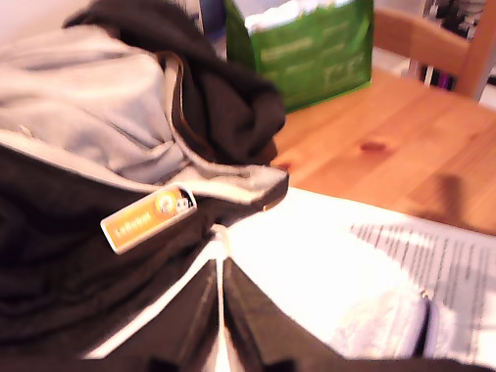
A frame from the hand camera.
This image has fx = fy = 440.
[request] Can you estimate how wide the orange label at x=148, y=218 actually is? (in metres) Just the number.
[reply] 0.039
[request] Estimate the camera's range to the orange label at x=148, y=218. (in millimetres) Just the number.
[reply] 461
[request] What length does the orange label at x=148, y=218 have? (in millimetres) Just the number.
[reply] 101
